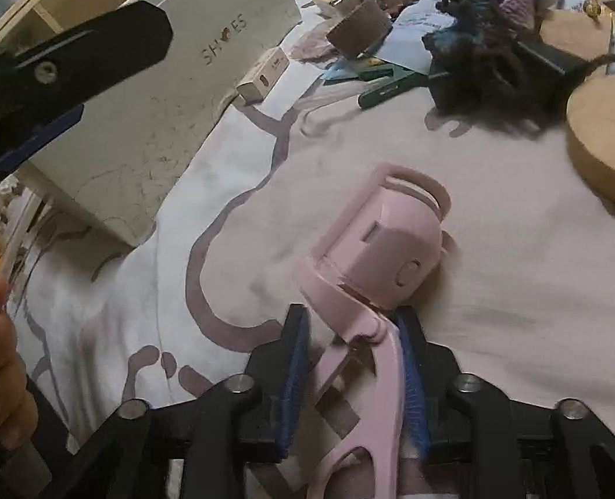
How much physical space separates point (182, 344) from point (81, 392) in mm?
96

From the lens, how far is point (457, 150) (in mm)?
144

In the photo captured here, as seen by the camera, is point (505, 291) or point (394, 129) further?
point (394, 129)

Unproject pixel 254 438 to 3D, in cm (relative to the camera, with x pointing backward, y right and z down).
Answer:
(-7.0, -1.2, 4.1)

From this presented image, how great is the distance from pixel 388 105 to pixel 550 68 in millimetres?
94

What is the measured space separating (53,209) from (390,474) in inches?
17.60

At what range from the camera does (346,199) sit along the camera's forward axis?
16.5 centimetres

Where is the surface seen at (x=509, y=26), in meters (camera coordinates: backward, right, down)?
(-0.121, 0.090, -0.102)

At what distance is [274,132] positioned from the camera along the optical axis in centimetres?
22.7

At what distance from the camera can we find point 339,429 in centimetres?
11.3

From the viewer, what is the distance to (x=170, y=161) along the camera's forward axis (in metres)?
0.255

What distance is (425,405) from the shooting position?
0.073 m

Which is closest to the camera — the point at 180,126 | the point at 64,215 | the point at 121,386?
the point at 121,386

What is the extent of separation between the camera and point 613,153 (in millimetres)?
90

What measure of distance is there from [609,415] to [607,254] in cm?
5.5

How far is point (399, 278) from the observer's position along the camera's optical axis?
0.346 feet

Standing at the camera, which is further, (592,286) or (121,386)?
(121,386)
